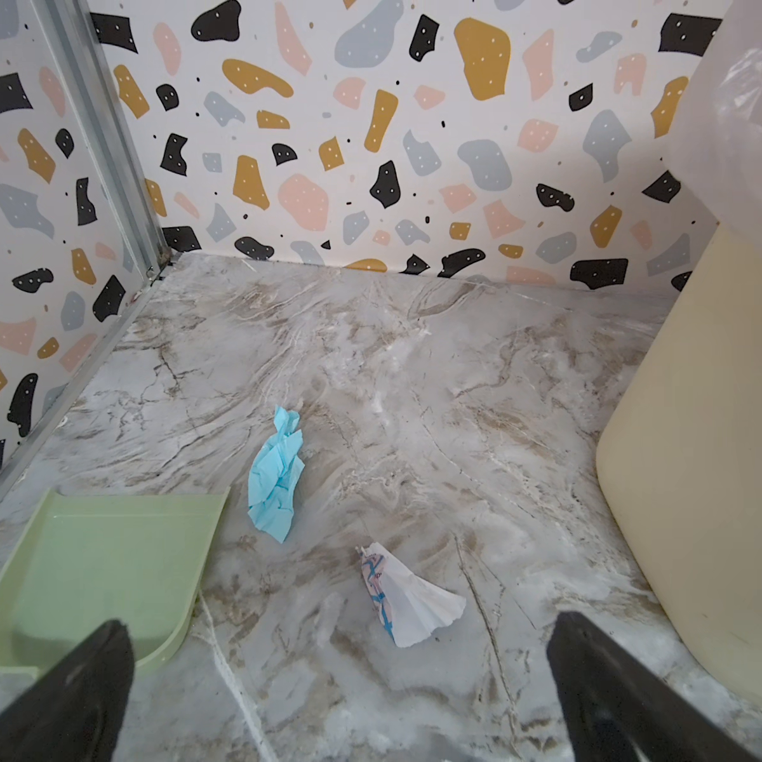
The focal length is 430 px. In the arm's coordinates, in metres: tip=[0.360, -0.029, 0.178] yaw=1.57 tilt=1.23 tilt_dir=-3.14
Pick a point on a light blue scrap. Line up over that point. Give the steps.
Light blue scrap: at (277, 467)
Spot straight below the gripper: (338, 759)
Error right in the image ≈ -0.042 m
Error up in the image ≈ 0.155 m
Image right, in the arm's axes = (cos(yaw), sin(yaw)) = (cos(1.57), sin(1.57)) = (0.001, 1.000)
Image up, in the arm's axes = (-sin(yaw), cos(yaw)) = (-1.000, 0.001)
Move = error right · image right + error up · image up = -0.042 · (0.001, 1.000) + 0.155 · (-1.000, 0.001) = (-0.155, -0.042) m
New position = tip + move = (0.360, -0.029) + (-0.155, -0.042) = (0.205, -0.071) m
Length of the move = √((-0.155)² + (-0.042)²) = 0.161 m
Lined up to begin with (within 0.02 m)? 0.161 ≥ 0.02, so no
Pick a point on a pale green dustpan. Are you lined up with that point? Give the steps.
Pale green dustpan: at (108, 557)
Spot straight below the gripper: (338, 759)
Error right in the image ≈ -0.151 m
Error up in the image ≈ 0.102 m
Image right, in the arm's axes = (cos(yaw), sin(yaw)) = (cos(1.57), sin(1.57)) = (0.001, 1.000)
Image up, in the arm's axes = (-sin(yaw), cos(yaw)) = (-1.000, 0.001)
Move = error right · image right + error up · image up = -0.151 · (0.001, 1.000) + 0.102 · (-1.000, 0.001) = (-0.102, -0.151) m
New position = tip + move = (0.360, -0.029) + (-0.102, -0.151) = (0.258, -0.180) m
Length of the move = √((-0.102)² + (-0.151)²) = 0.182 m
Lined up (within 0.02 m)? 0.182 ≥ 0.02, so no
